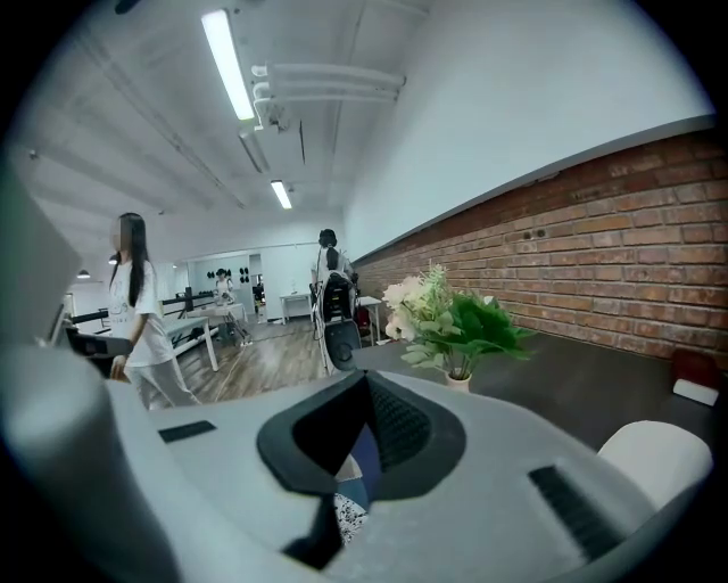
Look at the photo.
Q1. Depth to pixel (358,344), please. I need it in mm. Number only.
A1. 1518

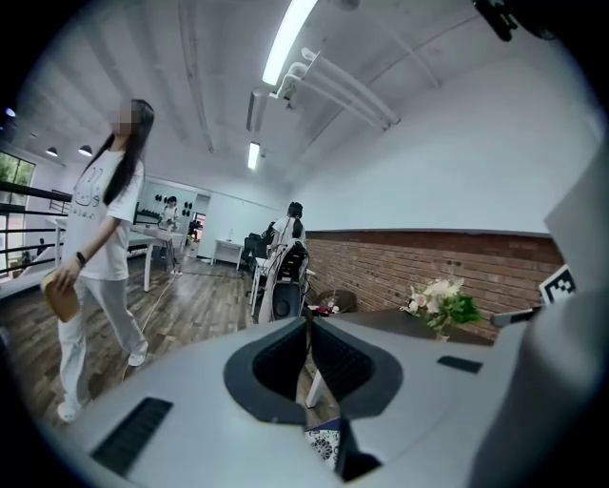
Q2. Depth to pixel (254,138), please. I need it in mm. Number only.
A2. 2520

